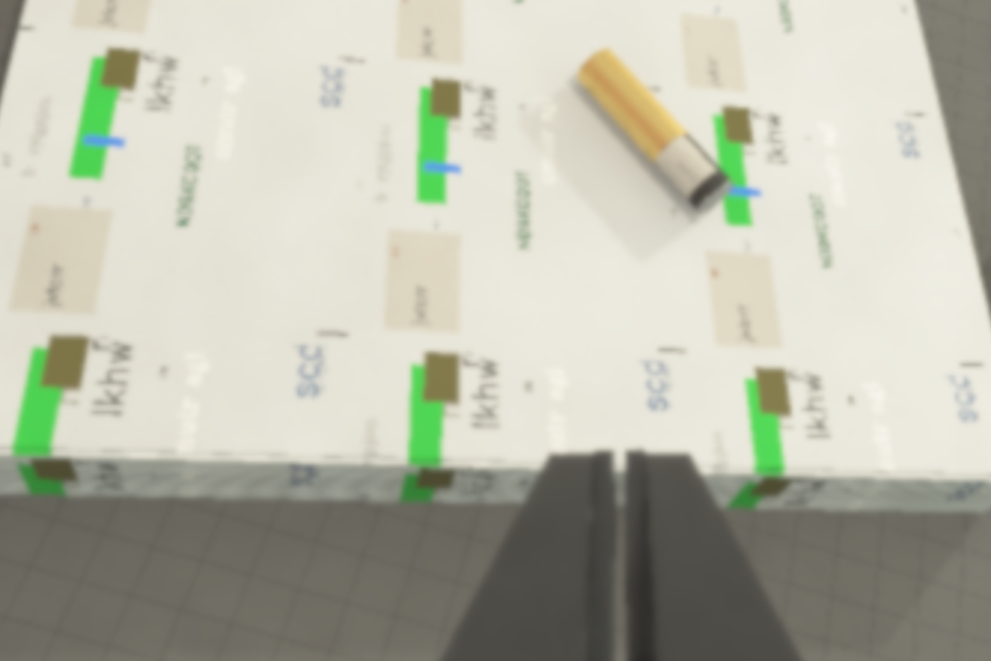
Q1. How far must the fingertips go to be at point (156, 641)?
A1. 14.9 cm

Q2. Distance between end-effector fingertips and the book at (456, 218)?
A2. 15.4 cm

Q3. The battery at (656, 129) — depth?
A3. 28.3 cm

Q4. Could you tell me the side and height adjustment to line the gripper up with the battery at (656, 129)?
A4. Right: 0.9 cm, then up: 0.2 cm

